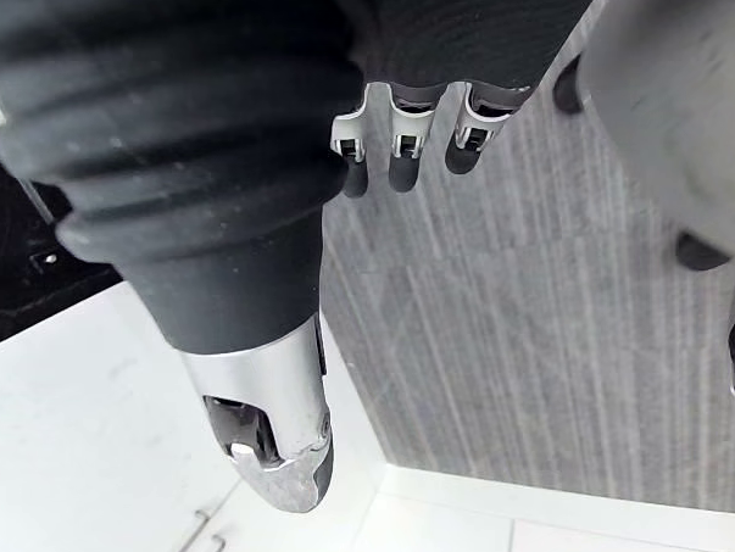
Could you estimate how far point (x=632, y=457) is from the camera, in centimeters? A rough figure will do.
76 centimeters

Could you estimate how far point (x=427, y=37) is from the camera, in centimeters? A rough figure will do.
7 centimeters

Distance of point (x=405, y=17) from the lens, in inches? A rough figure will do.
3 inches

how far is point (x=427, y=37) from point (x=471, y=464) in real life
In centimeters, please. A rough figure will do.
111 centimeters

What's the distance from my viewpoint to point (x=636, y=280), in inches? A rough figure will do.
24 inches

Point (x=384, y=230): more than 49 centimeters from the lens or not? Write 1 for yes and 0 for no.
1

